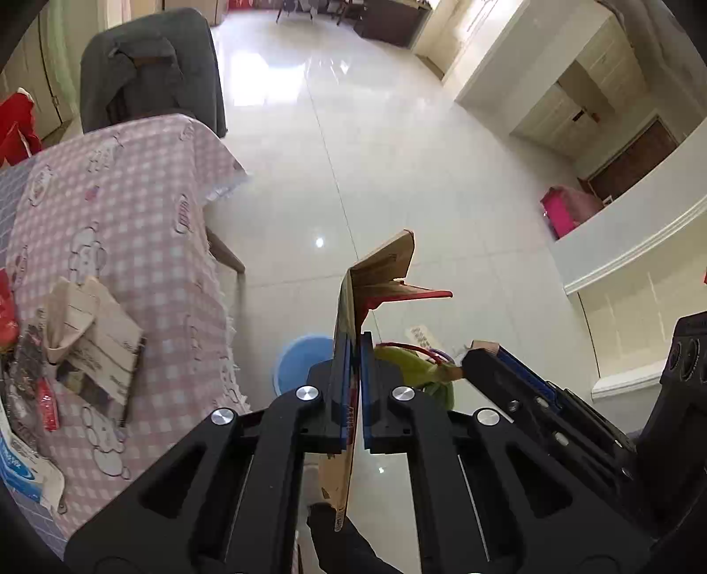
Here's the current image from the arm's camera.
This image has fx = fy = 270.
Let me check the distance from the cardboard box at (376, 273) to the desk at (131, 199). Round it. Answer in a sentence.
Going straight from the cardboard box at (376, 273) to the desk at (131, 199) covers 13 inches.
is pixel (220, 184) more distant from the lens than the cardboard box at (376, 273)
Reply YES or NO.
YES
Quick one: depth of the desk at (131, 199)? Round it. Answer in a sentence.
The desk at (131, 199) lies at roughly 10 inches from the camera.
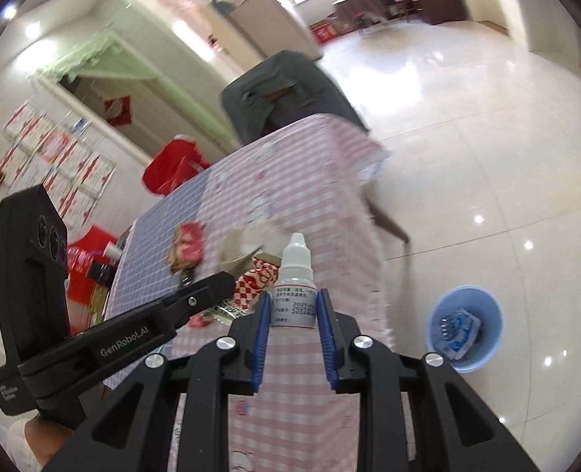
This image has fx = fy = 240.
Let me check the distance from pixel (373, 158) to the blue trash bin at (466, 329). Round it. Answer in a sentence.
Going straight from pixel (373, 158) to the blue trash bin at (466, 329) covers 26 inches.
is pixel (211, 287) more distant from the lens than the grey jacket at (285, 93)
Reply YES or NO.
NO
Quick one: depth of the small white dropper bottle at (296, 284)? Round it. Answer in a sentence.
The small white dropper bottle at (296, 284) lies at roughly 5 inches from the camera.
